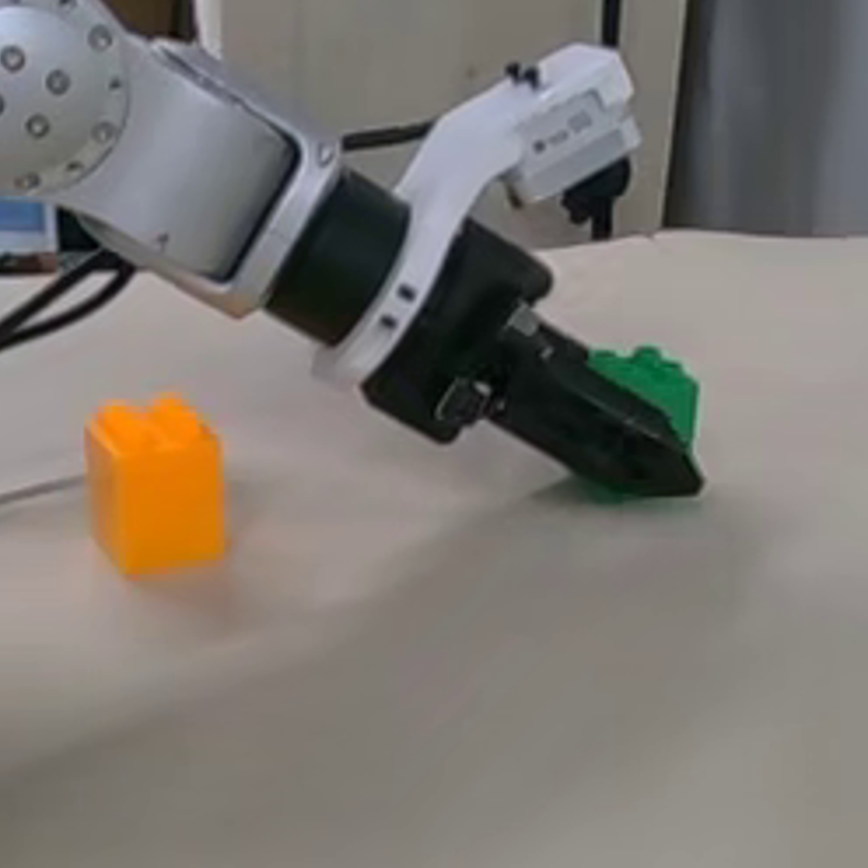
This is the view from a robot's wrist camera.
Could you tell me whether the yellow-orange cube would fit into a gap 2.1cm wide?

No.

